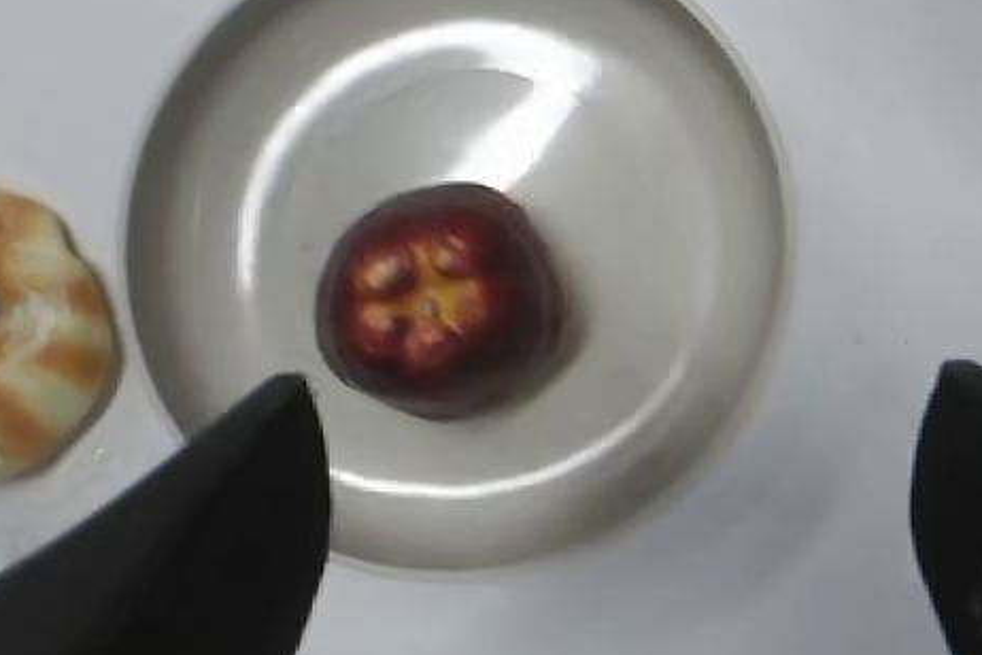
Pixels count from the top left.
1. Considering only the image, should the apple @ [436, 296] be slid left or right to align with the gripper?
Right.
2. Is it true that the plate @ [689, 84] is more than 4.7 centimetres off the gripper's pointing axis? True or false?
False.
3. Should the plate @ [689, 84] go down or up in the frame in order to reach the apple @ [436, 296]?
Down.
